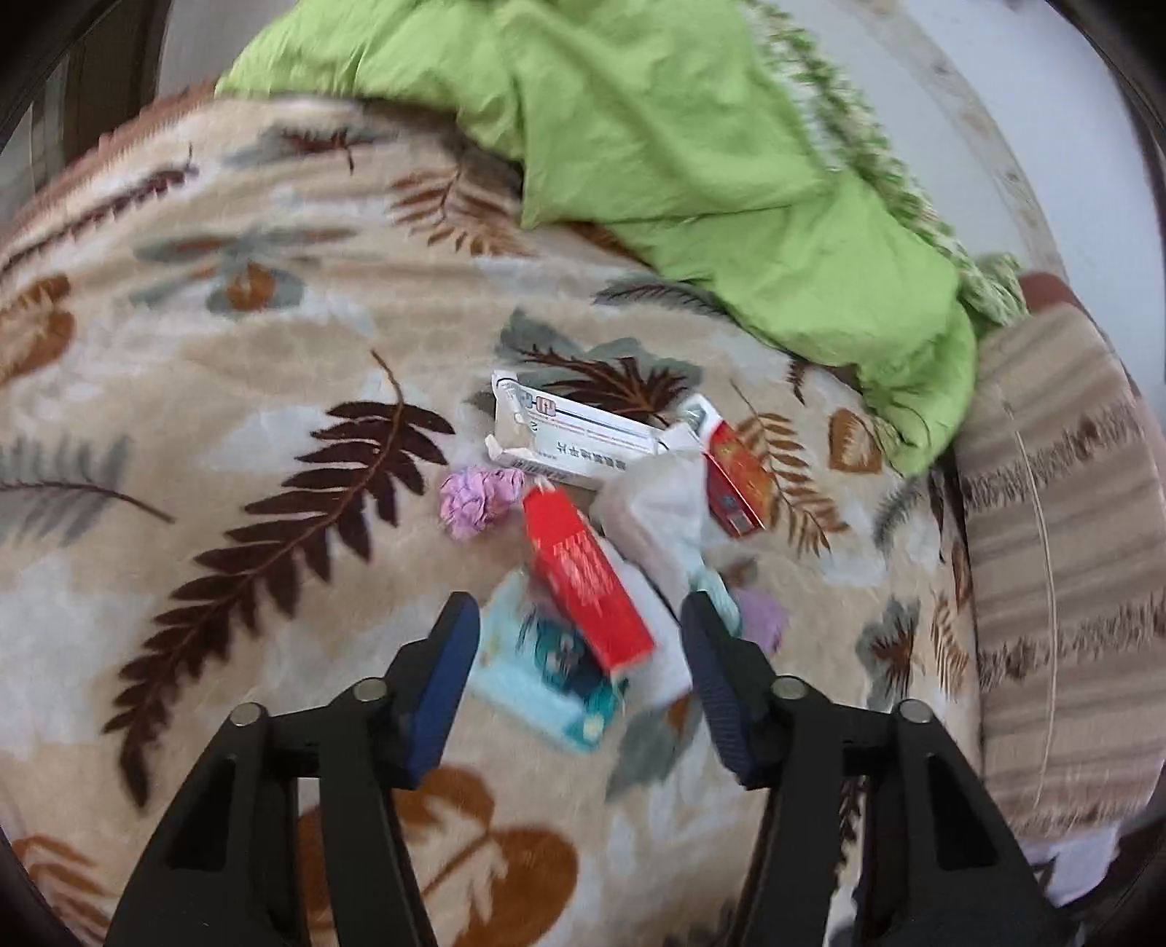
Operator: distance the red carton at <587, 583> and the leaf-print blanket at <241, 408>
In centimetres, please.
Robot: 17.7 centimetres
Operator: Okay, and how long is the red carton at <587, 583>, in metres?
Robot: 0.074 metres
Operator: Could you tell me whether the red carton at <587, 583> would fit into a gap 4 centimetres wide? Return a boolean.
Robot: true
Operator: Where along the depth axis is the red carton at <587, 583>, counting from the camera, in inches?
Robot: 6.2 inches
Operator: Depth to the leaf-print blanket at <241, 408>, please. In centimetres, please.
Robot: 16.4 centimetres
